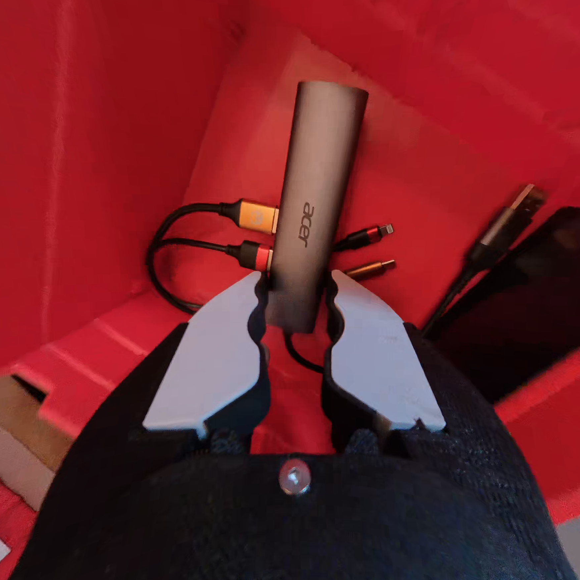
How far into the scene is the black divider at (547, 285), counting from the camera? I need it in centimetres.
10.4
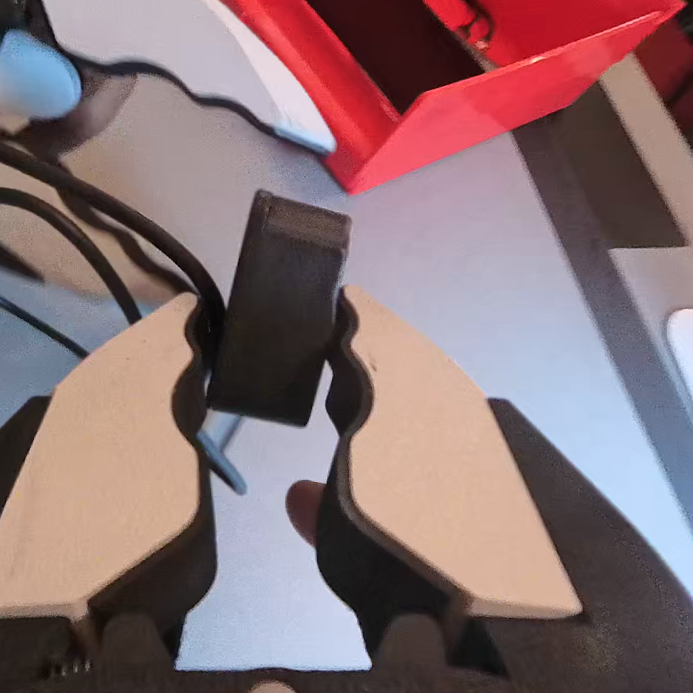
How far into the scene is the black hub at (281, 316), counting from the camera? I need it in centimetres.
10.7
